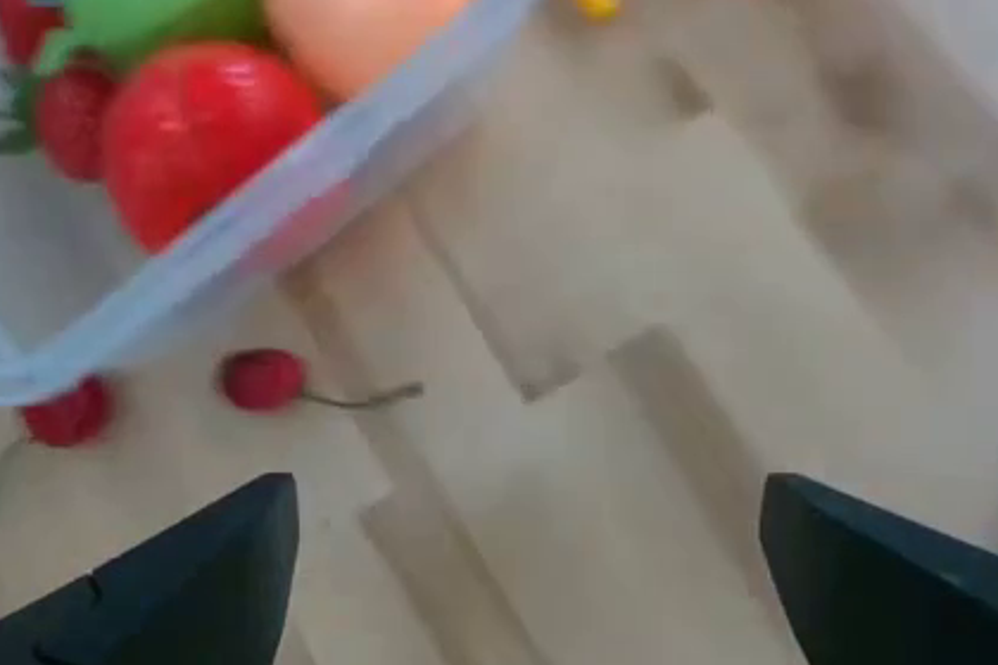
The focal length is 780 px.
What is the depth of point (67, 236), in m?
0.243
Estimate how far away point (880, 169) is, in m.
0.206
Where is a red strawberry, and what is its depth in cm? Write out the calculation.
Location: (207, 134)
Endpoints: (110, 191), (278, 55)
Size in pixels = sqrt((278 - 110)^2 + (191 - 55)^2) = 216 px
Actual size ≈ 5.3 cm
Depth = focal length * actual size / size in pixels = 780 * 5.3 / 216 = 19.1 cm
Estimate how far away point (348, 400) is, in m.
0.222
